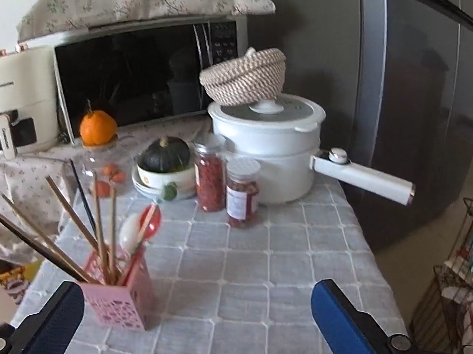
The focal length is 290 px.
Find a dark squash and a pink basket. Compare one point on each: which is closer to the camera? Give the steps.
Dark squash: pixel (169, 155), depth ~ 58.5 cm
Pink basket: pixel (117, 305), depth ~ 33.3 cm
Comparison: 33.3 < 58.5
Answer: pink basket
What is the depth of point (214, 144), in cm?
49.5
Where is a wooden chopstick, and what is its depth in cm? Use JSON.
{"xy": [52, 184], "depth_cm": 34.2}
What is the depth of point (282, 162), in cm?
49.8
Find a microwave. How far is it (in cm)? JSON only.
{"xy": [138, 72], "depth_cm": 61.7}
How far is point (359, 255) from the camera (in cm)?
43.1
